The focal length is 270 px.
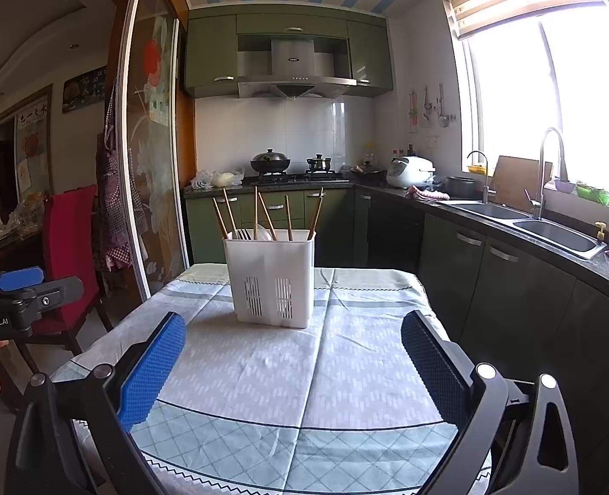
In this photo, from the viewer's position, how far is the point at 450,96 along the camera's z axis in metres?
1.422

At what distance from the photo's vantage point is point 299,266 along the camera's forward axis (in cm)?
40.0

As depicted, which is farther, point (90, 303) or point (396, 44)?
point (396, 44)

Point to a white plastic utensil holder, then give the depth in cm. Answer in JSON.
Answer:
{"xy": [273, 275], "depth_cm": 41.3}

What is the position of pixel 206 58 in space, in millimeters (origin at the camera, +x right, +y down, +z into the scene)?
(-743, -1474, 1582)

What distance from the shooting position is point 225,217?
186.8cm

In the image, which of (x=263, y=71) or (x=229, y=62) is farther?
(x=263, y=71)

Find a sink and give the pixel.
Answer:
(551, 234)

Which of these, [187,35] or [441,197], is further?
[187,35]

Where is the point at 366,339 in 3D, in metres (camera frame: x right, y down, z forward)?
(0.102, 0.150, 0.407)

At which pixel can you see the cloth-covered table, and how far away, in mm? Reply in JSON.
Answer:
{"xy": [292, 367], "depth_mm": 353}

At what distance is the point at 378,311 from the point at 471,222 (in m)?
0.652

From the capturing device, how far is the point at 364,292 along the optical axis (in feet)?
1.833

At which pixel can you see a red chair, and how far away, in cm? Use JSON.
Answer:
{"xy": [70, 255], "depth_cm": 81.9}

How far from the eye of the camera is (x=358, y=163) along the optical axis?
8.148 ft

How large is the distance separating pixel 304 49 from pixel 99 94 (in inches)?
80.15

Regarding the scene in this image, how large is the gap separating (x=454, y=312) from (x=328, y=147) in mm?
1900

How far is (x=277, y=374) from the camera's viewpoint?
1.114ft

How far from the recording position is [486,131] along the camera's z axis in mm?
1325

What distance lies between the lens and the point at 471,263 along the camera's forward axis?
0.881m

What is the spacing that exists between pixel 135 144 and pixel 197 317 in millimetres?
949
